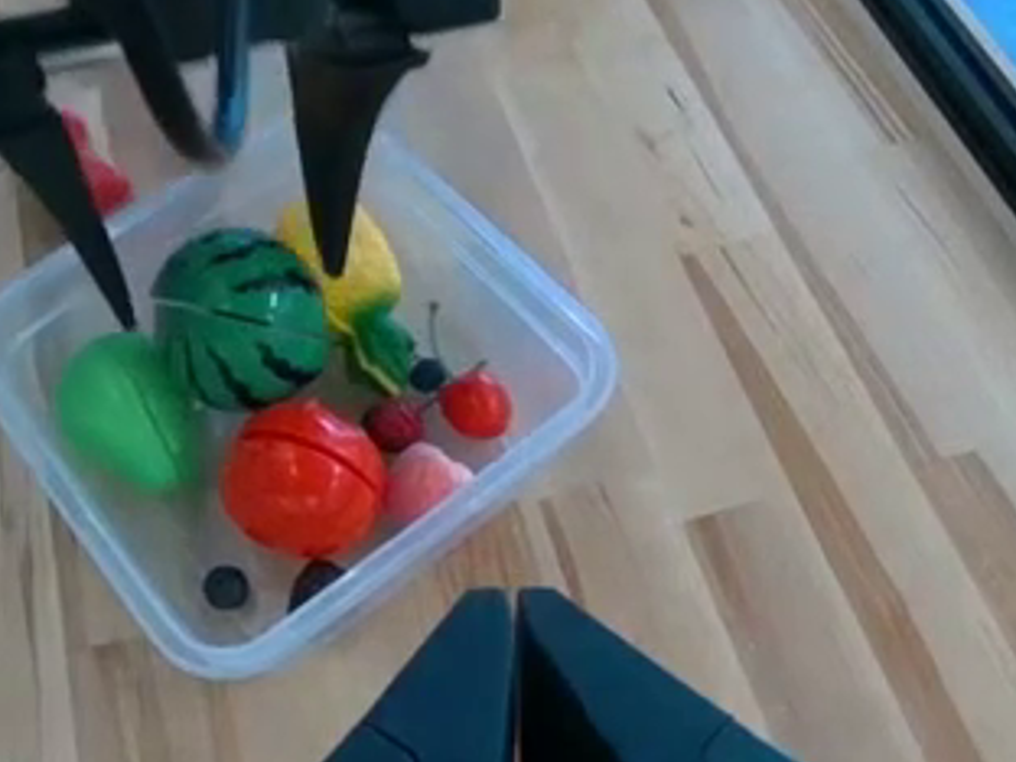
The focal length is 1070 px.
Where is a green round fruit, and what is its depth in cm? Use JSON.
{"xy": [122, 402], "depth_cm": 37.2}
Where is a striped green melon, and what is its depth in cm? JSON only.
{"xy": [239, 297], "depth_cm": 36.5}
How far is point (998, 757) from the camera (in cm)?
34.1
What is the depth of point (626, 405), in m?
0.41
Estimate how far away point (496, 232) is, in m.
0.43
